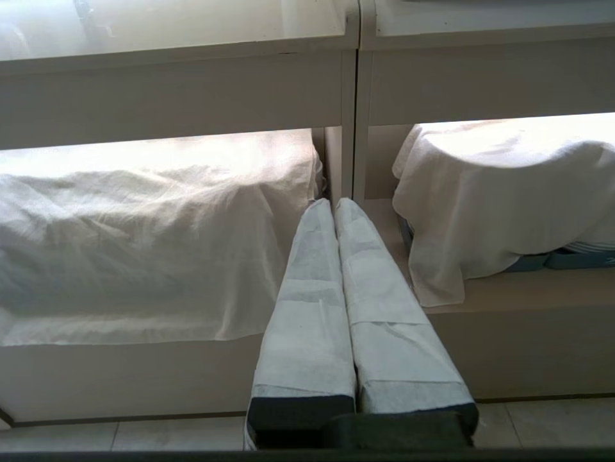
**depth check: pixel (447, 79) beyond the white cloth near (123, 238)?**
no

**does pixel (539, 66) exceed 300 mm in distance from the camera**
yes

**How far away does pixel (24, 239) sit from the point where this was shot?**
Around 759 mm.

**Quick one: pixel (336, 56) or pixel (31, 371), which is farther out from the camera?**
Pixel (31, 371) lies farther out.

**From where this photo was taken, how far away is pixel (261, 95)?**
Pixel (261, 95) sits about 474 mm away.

